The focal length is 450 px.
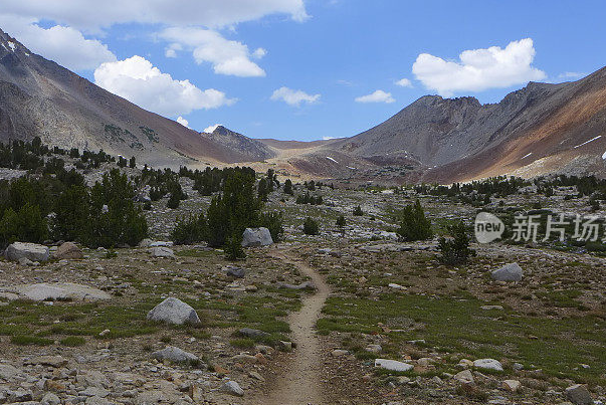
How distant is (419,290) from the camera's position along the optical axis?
22.3 metres

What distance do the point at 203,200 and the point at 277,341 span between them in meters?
38.5

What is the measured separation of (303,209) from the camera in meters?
50.5

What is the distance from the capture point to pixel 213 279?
70.4ft

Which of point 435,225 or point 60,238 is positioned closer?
point 60,238

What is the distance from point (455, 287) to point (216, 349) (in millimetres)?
15616

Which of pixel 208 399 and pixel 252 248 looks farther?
pixel 252 248

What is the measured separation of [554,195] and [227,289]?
48.7 metres

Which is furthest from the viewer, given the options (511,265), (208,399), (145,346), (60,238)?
(60,238)

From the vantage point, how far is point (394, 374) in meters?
10.2

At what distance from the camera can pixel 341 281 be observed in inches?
916

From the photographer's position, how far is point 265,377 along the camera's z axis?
1023 centimetres

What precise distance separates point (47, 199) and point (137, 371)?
3392cm

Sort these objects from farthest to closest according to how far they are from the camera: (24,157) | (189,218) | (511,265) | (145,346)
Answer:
(24,157) → (189,218) → (511,265) → (145,346)

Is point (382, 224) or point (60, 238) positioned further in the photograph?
point (382, 224)

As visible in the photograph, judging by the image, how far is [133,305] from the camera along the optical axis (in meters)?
15.2

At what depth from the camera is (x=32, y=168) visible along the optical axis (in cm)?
5008

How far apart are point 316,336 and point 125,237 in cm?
2199

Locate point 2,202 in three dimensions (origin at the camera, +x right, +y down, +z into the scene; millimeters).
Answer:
(-21854, 39, 32204)

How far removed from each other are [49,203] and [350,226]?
88.2 feet

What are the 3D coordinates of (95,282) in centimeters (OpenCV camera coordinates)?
(-861, 336, 1829)

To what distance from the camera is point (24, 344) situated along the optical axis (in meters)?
10.1

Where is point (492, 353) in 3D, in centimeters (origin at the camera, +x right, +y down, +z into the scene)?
(521, 415, 1217)
